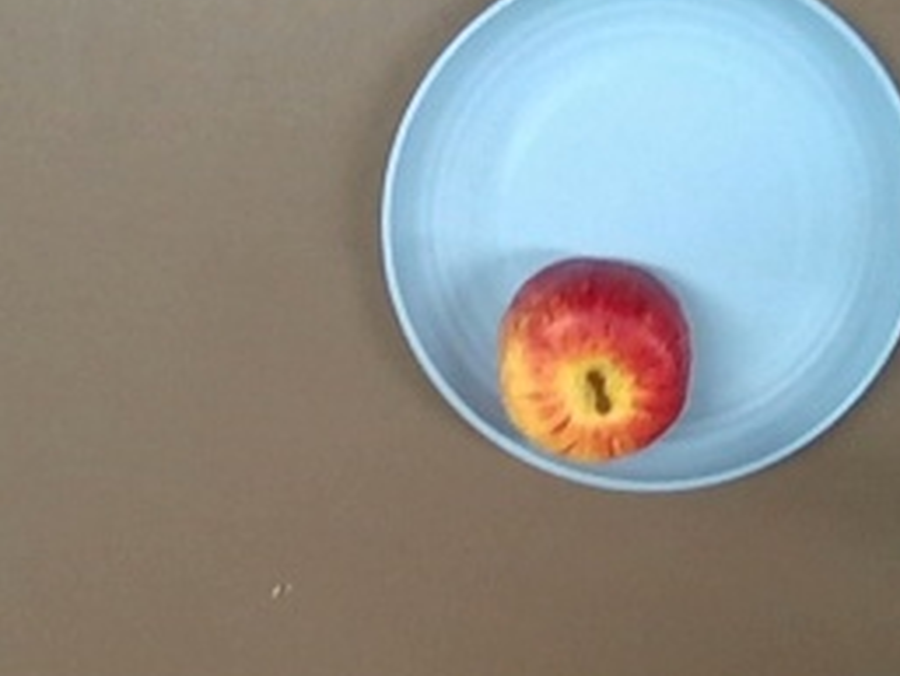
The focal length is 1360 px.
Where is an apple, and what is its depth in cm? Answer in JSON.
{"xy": [593, 338], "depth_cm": 46.7}
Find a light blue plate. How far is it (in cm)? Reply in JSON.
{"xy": [663, 110], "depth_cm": 50.6}
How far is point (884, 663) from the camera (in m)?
0.552
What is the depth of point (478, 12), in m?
0.510
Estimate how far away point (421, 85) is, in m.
0.517
